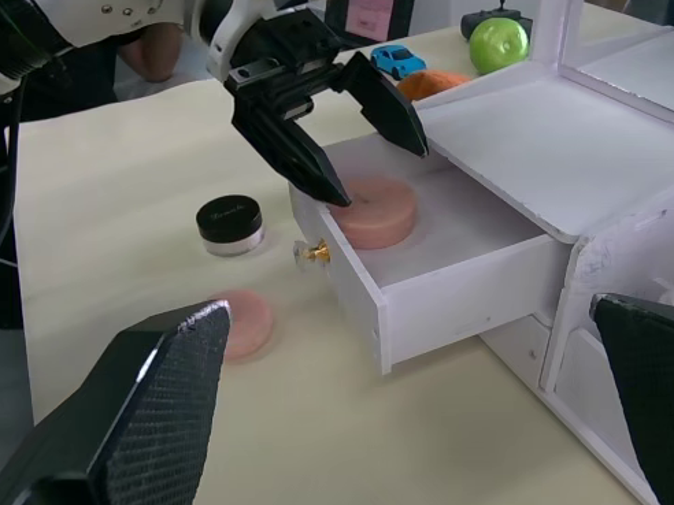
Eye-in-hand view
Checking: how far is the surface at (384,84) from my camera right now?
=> about 0.313 m
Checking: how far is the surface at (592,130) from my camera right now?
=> about 0.313 m
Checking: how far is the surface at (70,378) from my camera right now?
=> about 0.344 m
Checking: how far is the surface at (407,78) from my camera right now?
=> about 0.603 m
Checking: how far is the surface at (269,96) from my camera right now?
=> about 0.288 m
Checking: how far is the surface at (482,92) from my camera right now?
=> about 0.369 m
